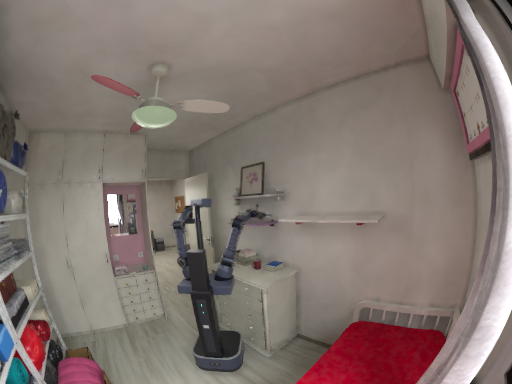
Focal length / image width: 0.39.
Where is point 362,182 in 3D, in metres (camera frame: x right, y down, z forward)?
(0.844, -0.075, 1.448)

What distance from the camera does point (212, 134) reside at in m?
2.82

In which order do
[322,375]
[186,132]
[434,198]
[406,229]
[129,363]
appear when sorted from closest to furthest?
1. [322,375]
2. [434,198]
3. [406,229]
4. [129,363]
5. [186,132]

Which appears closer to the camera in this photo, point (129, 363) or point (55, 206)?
point (129, 363)

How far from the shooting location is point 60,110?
46.26 inches

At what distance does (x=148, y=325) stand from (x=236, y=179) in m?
2.41

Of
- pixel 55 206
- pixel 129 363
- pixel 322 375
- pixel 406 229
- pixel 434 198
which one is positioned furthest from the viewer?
pixel 55 206

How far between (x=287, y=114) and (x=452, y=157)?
5.151 ft

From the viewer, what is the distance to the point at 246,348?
1.77 metres

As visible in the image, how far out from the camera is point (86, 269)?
171.3 cm

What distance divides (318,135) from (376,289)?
4.727ft

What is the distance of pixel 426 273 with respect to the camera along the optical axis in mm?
1039

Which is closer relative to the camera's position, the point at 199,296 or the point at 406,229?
the point at 406,229

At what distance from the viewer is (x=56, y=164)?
154.3cm

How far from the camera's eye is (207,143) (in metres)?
3.09

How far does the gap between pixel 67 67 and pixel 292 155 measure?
208.2 cm

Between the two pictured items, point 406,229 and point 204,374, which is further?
point 204,374

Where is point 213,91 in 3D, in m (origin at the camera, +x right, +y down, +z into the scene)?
(-0.376, -0.889, 1.609)

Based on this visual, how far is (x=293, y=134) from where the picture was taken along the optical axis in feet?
6.28

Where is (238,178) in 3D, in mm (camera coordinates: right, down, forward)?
(-222, -171, 2552)

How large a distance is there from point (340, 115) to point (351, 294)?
1571 millimetres

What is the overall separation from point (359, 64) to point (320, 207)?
1.27 m

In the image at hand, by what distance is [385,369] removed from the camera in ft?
2.28
